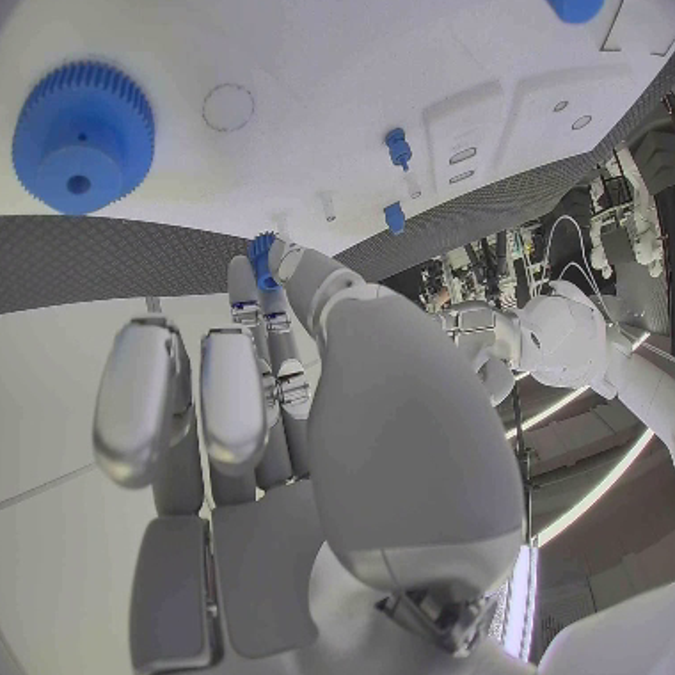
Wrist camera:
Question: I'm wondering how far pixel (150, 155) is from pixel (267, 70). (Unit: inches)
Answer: 2.2 in.

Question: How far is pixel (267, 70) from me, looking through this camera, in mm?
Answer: 67 mm.

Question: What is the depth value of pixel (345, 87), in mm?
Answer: 86 mm.

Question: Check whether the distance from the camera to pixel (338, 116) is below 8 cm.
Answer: No.

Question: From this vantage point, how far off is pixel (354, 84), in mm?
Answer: 85 mm.

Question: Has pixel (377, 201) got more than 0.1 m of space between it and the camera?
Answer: Yes.

